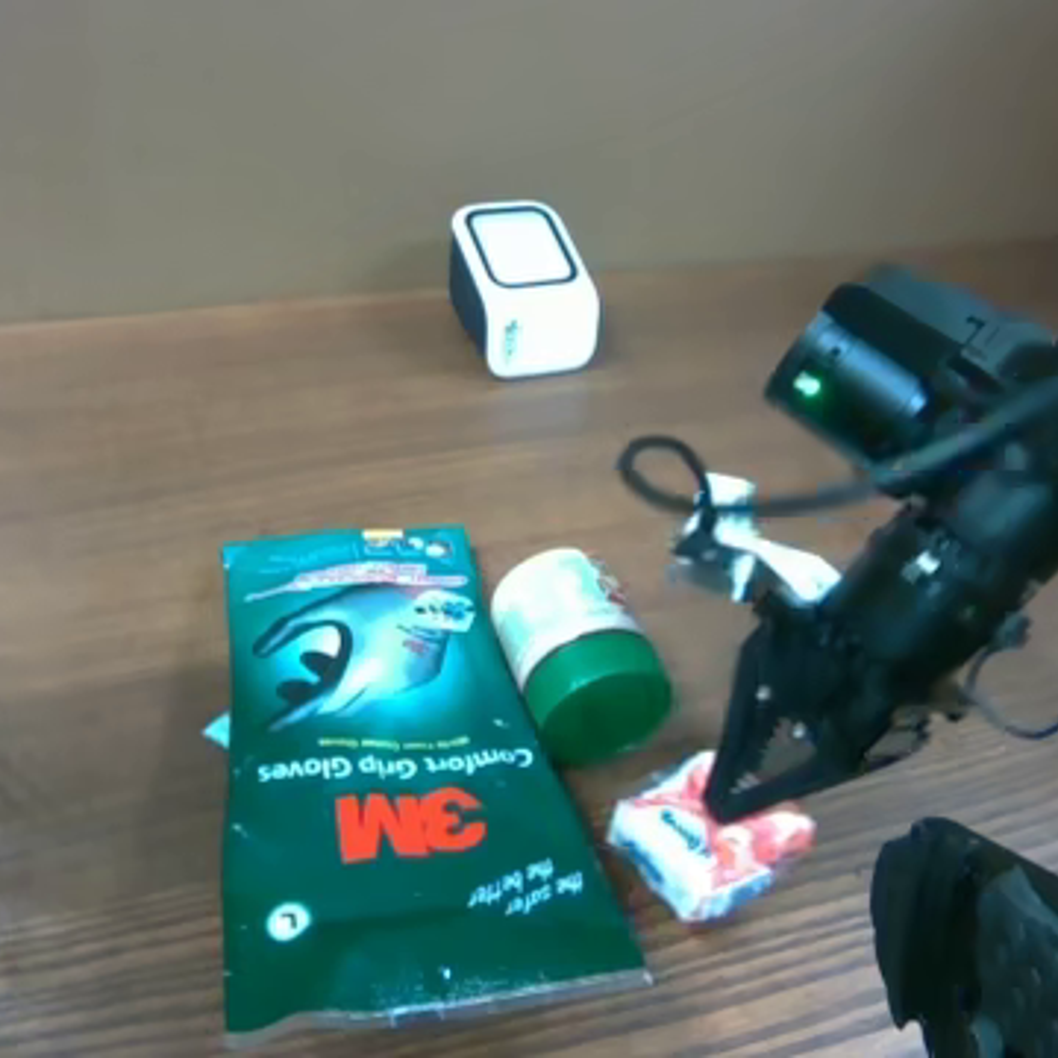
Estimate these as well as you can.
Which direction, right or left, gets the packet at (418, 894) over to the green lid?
right
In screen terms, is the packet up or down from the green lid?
down
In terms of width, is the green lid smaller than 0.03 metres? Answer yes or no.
no
